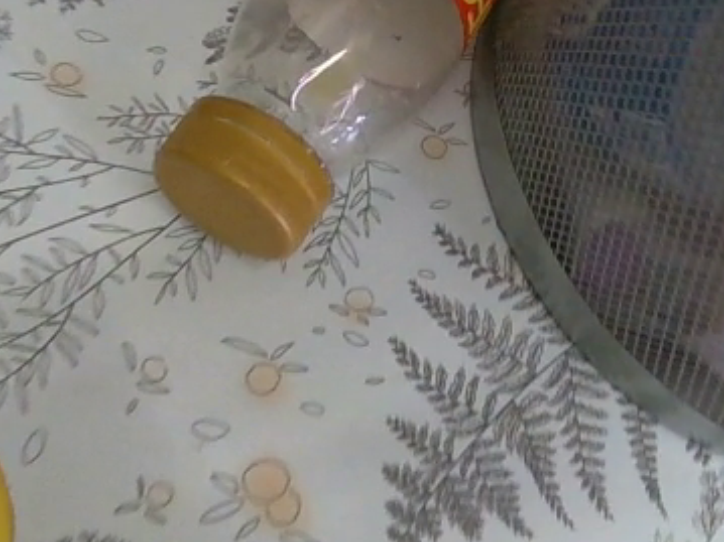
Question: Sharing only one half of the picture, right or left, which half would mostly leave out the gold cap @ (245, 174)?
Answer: right

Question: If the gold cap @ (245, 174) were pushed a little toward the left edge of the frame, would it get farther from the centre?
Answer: yes

